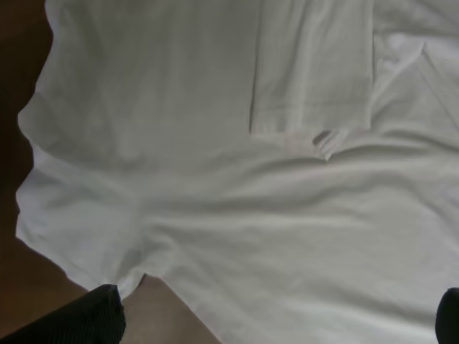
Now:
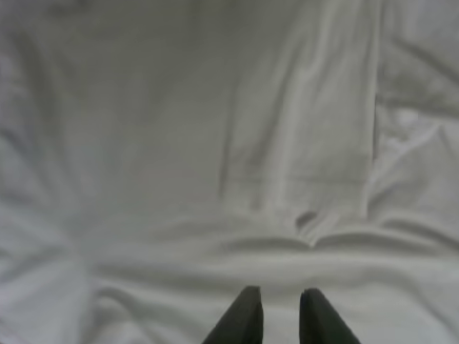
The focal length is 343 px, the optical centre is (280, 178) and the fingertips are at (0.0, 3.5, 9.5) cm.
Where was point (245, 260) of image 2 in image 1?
[271, 180]
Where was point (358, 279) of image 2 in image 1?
[365, 184]
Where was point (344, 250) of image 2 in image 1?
[353, 161]
